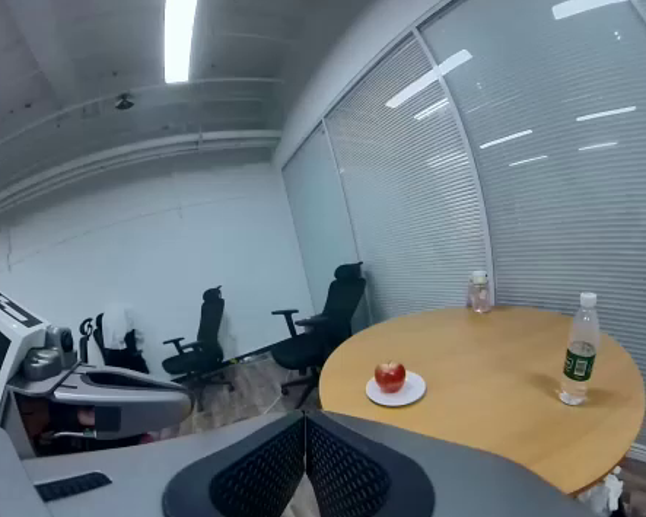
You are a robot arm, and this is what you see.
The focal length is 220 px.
closer one? the apple / the spot at pixel x=124, y=150
If it isn't there, say "unknown".
Answer:
the apple
